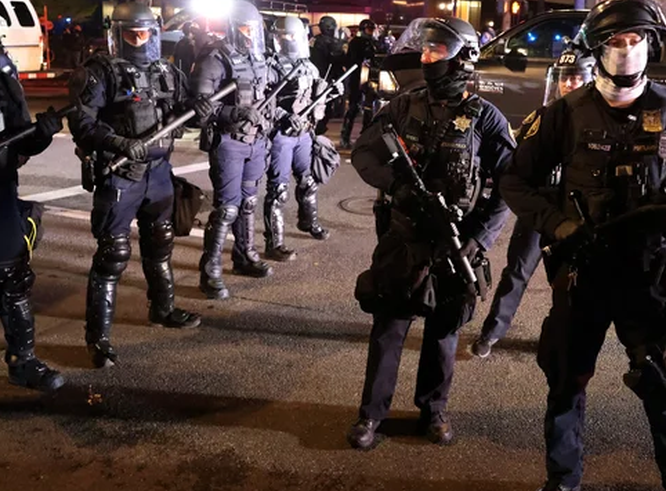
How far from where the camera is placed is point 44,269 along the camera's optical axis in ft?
23.4

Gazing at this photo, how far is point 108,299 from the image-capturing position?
522 centimetres

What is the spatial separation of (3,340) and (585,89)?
3.98m

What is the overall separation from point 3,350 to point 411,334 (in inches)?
104

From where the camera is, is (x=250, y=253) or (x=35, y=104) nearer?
(x=250, y=253)

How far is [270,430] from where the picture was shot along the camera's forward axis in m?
4.40

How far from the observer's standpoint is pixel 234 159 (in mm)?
6490

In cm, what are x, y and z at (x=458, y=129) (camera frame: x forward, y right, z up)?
(397, 57, 53)

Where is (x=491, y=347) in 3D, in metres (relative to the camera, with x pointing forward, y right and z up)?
(5.57, 1.00, -0.65)

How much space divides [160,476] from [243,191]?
3164 millimetres

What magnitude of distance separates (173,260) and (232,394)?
2.83 metres

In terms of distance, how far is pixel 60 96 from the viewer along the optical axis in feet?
67.5

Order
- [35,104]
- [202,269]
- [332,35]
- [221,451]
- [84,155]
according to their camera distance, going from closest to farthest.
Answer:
1. [221,451]
2. [84,155]
3. [202,269]
4. [332,35]
5. [35,104]

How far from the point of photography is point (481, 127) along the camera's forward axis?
4064 millimetres

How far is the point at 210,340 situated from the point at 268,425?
129 cm

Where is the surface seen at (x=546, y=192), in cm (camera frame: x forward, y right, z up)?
(352, 85, 21)

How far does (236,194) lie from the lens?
21.6 feet

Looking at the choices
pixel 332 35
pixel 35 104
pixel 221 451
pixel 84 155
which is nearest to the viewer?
pixel 221 451

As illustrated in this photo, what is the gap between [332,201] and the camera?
984cm

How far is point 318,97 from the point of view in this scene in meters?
7.63

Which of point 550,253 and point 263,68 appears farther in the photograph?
point 263,68

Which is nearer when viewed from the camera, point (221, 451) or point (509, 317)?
point (221, 451)

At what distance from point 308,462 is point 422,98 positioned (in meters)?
1.77
